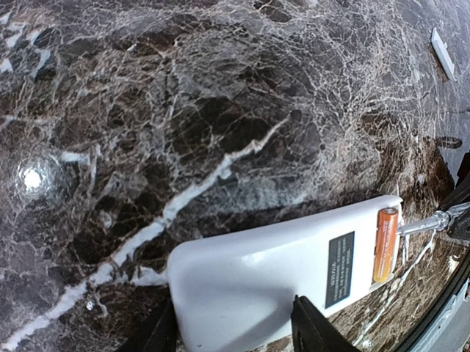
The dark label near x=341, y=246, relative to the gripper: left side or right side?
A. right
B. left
A
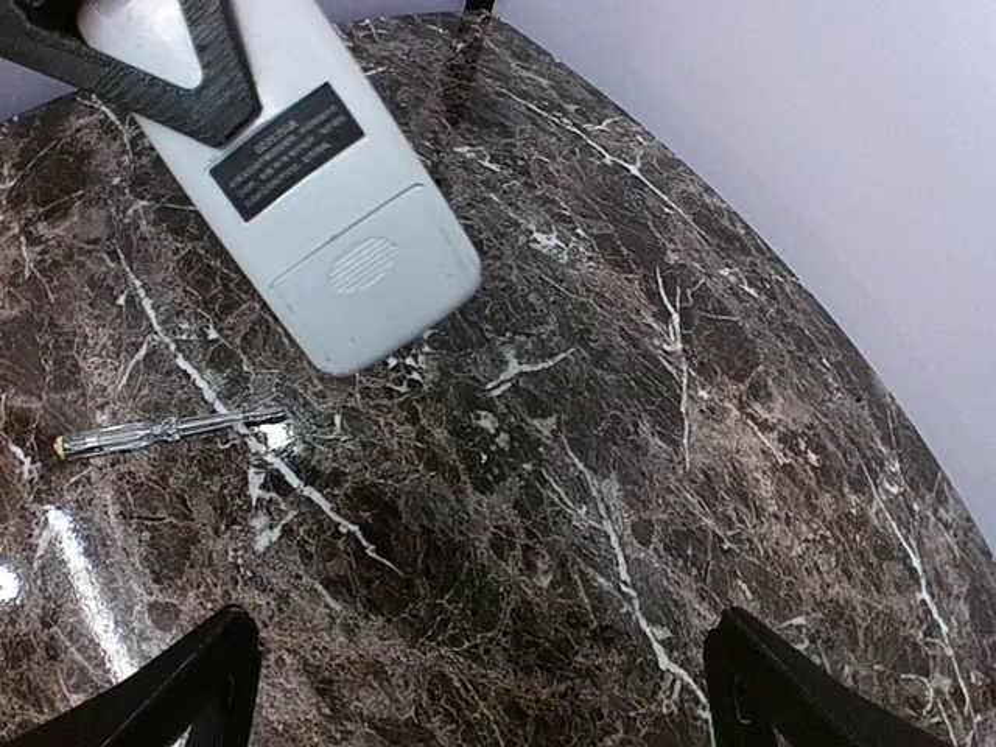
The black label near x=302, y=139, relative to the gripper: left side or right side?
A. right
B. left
B
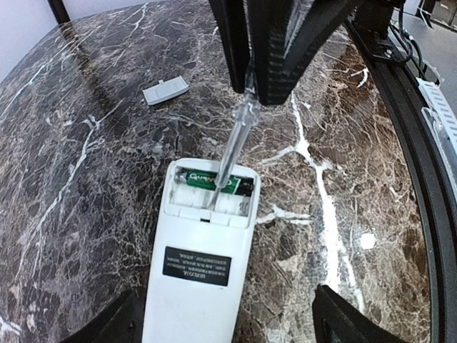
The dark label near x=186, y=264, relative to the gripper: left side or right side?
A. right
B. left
B
